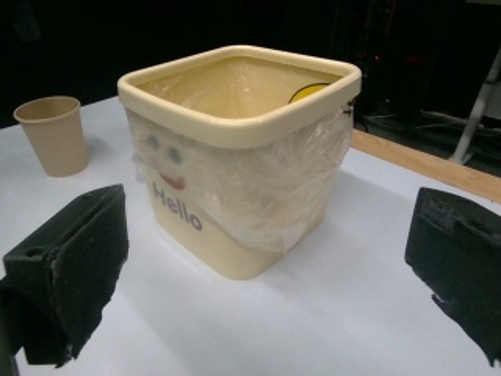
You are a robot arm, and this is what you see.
I need the length of the cup at (50, 135). [cm]
It's 10.2 centimetres long.

What is the depth value of the tub at (238, 157) (cm)?
Estimated at 21.2 centimetres.

What's the distance to the cup at (50, 135) from the camera position (cm)?
Somewhere near 38.9 centimetres.

